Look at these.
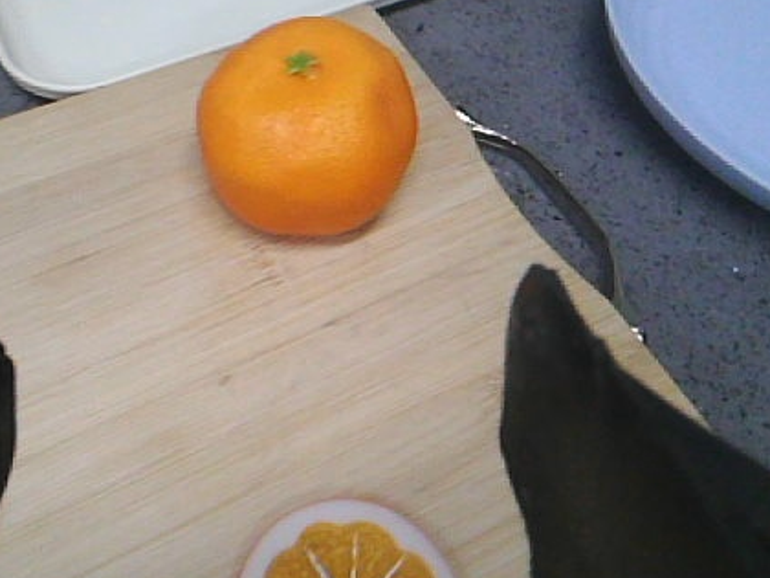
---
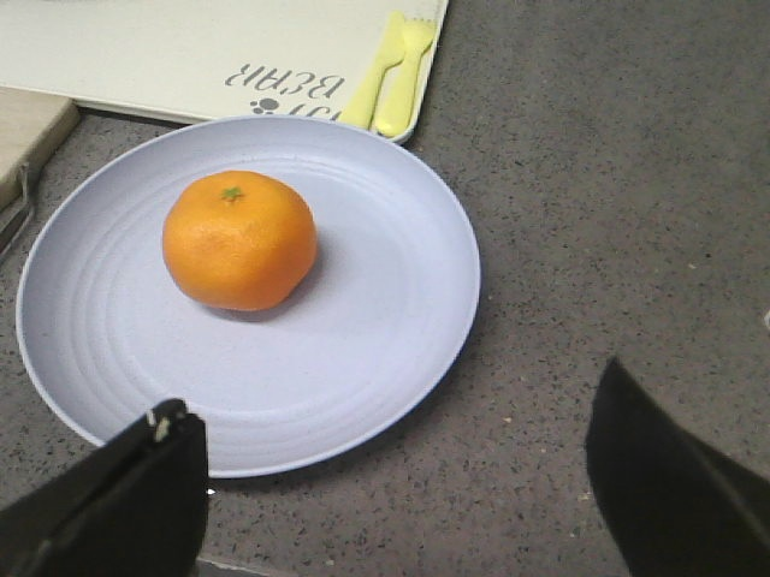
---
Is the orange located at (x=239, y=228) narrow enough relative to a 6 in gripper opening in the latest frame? Yes.
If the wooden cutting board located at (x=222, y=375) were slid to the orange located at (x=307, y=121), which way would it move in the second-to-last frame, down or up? Up.
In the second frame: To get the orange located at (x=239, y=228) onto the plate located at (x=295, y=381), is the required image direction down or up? Down.
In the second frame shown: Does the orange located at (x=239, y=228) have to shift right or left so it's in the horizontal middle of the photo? Right.
